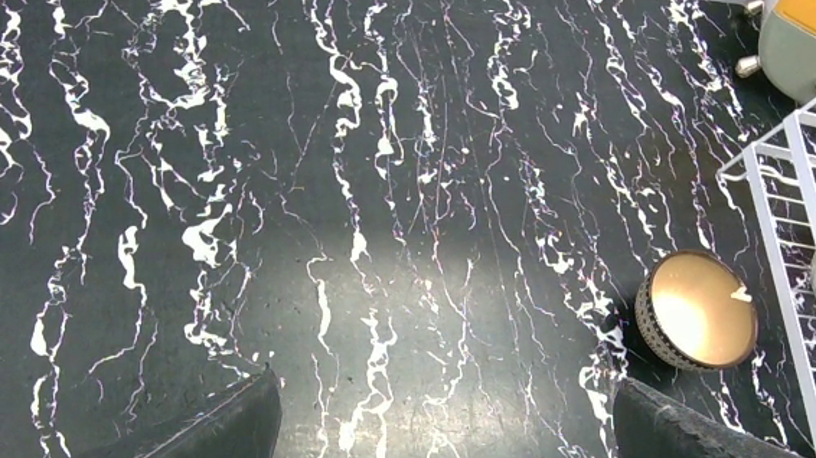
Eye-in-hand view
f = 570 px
Say whether the arm needs to shift left or right to align with the gold bowl located at (694, 306).
Right.
What distance along the pointing axis separates the jaws from the gold bowl located at (694, 306), in centimeters?
Approximately 26.8 cm.
